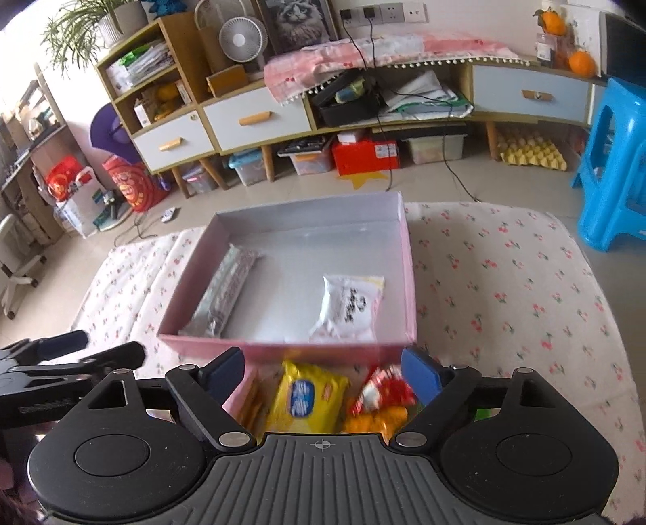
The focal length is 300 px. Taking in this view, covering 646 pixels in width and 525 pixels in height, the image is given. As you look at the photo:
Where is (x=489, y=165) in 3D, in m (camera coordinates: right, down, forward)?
(0.599, -0.408, 0.916)

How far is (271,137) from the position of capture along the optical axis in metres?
0.978

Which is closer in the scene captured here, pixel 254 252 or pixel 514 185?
pixel 254 252

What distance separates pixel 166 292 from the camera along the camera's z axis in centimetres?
38.3

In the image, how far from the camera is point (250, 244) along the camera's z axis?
0.399 meters

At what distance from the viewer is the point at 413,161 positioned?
1.012m

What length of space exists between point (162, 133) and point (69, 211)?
915 millimetres

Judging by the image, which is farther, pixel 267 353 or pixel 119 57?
pixel 119 57

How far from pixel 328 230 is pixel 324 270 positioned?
0.213 ft

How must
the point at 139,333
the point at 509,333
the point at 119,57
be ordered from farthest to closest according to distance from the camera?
the point at 119,57 > the point at 139,333 > the point at 509,333

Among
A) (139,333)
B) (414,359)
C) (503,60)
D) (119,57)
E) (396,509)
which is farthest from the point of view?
(119,57)

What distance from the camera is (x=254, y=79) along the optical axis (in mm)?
871

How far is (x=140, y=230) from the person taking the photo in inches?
48.23

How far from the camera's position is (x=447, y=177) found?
927mm

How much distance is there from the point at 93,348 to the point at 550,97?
4.384 ft

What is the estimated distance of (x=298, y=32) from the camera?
0.849 metres

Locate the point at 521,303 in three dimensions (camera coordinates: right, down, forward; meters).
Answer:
(0.197, 0.025, 0.255)

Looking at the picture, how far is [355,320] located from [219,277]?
16.0cm

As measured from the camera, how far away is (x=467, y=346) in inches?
9.66

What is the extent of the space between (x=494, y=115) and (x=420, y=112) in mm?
260

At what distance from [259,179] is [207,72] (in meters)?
0.507

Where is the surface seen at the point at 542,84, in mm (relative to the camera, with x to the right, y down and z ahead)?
(703, -626, 624)

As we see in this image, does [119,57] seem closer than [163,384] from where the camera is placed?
No
